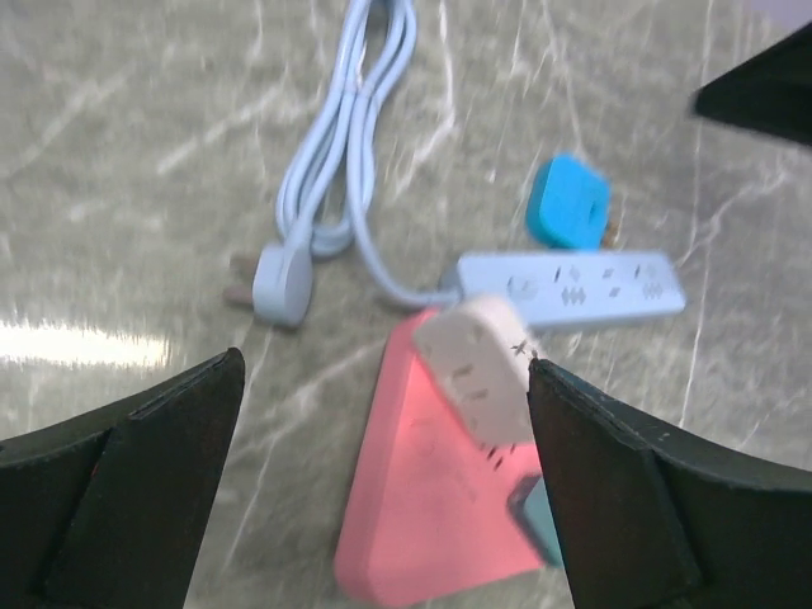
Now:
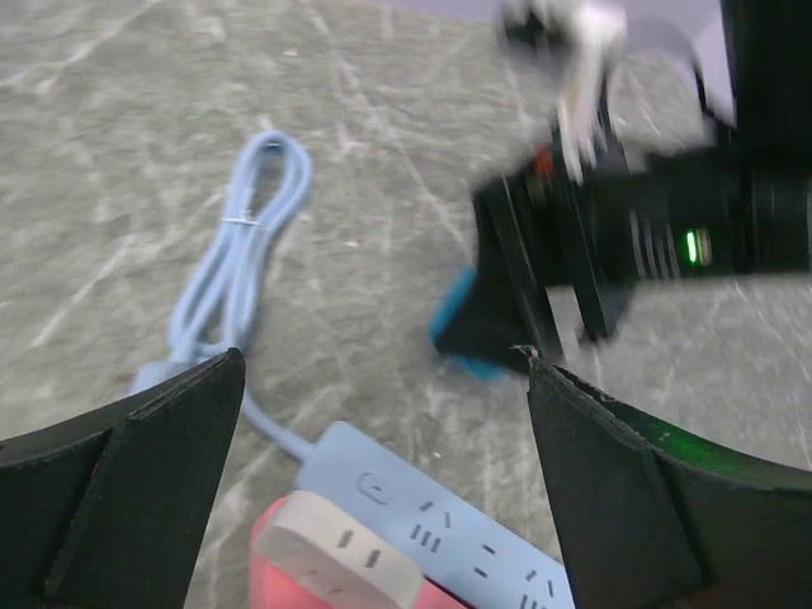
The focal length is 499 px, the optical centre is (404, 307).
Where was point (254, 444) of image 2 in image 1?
[337, 351]
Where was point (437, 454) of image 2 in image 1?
hidden
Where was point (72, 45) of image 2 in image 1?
out of view
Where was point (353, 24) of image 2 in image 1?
out of view
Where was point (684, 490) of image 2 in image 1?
on the gripper
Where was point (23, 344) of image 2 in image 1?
[147, 167]
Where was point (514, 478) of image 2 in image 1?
hidden
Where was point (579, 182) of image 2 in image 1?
out of view
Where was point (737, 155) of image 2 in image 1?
moved
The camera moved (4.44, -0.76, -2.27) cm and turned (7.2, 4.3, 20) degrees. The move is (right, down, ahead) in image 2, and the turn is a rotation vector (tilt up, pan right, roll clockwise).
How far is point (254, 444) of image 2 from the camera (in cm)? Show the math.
In image 1: (337, 351)
Lens distortion: small
Corrected for the turn = (337, 351) rotated by (-7.2, -4.3, -20) degrees = (328, 443)
Shift in x = 328 - 254 = 74 px
Pixels from centre = 328 - 404 = -76 px
Depth = (focal length * move right - pixels from centre * move ahead) / shift = (499 * 4.44 - (-76) * (-2.27)) / 74 = (2215.56 - 172.52) / 74 = 2043.04 / 74 = 27.6 cm
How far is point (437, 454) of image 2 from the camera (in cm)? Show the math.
In image 1: hidden, so can't triangulate
Depth ≈ 31.0 cm
